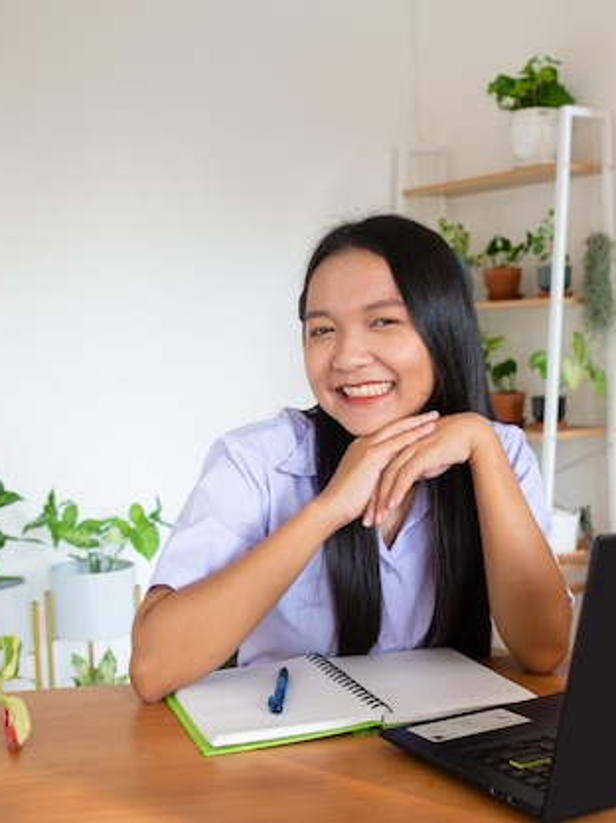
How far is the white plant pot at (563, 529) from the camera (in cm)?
333.8
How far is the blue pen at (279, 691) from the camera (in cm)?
121.2
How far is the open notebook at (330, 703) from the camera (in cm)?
126.2
